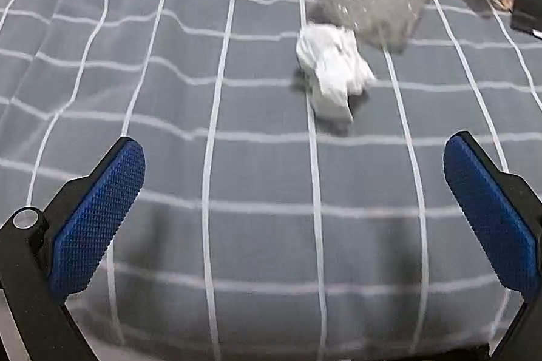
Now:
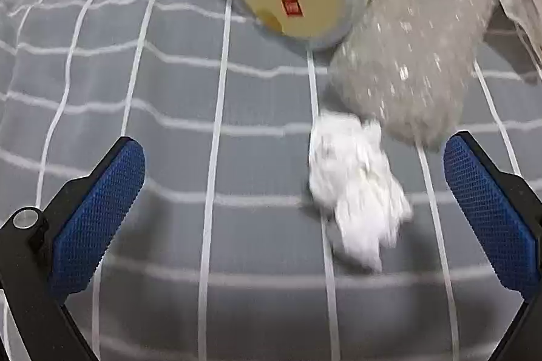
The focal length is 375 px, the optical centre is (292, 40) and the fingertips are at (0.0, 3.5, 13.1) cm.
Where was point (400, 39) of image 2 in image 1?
out of view
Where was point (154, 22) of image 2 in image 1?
out of view
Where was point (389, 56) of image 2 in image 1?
out of view
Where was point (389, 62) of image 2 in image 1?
out of view
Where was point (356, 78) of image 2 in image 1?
out of view
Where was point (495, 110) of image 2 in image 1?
[451, 32]
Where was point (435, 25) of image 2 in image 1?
out of view
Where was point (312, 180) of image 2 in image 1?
[298, 49]
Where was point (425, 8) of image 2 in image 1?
out of view
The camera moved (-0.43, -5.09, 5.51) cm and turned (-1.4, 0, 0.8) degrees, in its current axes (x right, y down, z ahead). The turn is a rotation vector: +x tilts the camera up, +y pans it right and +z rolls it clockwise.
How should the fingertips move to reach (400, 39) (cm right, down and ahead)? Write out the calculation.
Match in image 1: out of view, so can't triangulate
Estimated depth ≈ 16.9 cm
Right of the camera = (x - centre x) × depth / focal length = (400 - 292) × 16.9 / 375 = 4.9 cm
Down from the camera = (y - centre y) × depth / focal length = (39 - 40) × 16.9 / 375 = 0.0 cm
From the fingertips = (right, down, depth) - fingertips = (4.9, 0.0, 16.9) - (0.0, 3.5, 13.1) = (4.9, -3.5, 3.8) cm
Between the fingers? no
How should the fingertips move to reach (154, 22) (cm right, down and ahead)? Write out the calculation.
Match in image 1: out of view, so can't triangulate
Estimated depth ≈ 20.7 cm
Right of the camera ≈ -8.0 cm
Down from the camera ≈ -1.0 cm
From the fingertips = (right, down, depth) - fingertips = (-8.0, -1.0, 20.7) - (0.0, 3.5, 13.1) = (-8.0, -4.5, 7.6) cm
Between the fingers? no
